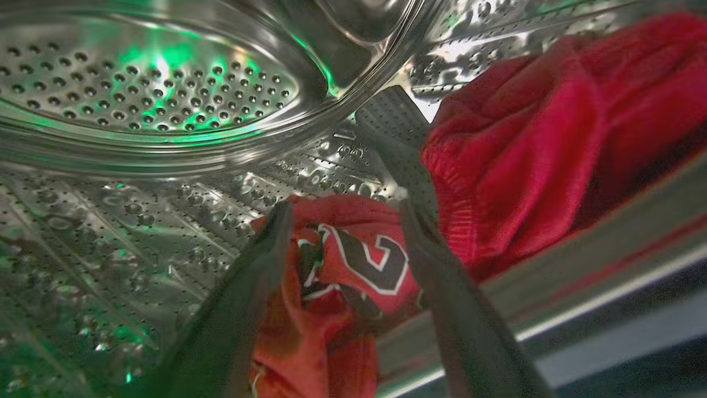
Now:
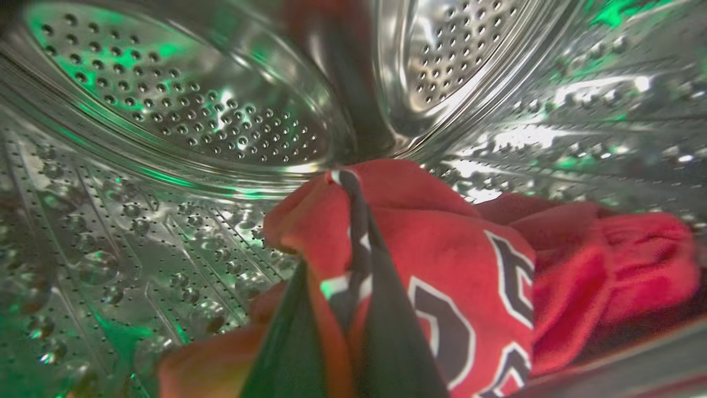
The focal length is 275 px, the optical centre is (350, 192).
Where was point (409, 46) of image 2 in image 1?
out of view
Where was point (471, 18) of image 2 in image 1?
out of view
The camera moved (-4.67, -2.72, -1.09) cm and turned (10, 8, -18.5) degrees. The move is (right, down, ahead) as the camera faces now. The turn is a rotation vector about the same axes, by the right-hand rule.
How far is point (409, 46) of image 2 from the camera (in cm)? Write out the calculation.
Match in image 1: out of view, so can't triangulate
Depth by eye ~ 28.3 cm
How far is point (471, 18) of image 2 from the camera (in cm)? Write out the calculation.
Match in image 1: out of view, so can't triangulate
Depth by eye ~ 26.6 cm
